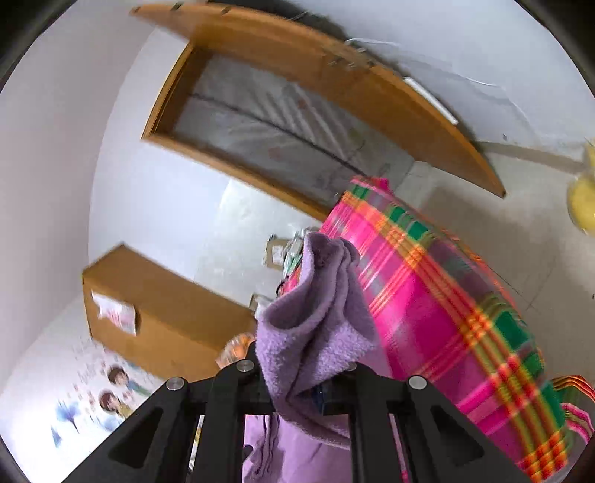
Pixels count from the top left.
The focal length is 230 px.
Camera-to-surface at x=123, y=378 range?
1.46 m
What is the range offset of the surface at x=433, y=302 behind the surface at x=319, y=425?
0.12 m
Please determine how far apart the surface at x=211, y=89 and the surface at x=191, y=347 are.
2.08 m
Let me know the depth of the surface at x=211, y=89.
1.43 m
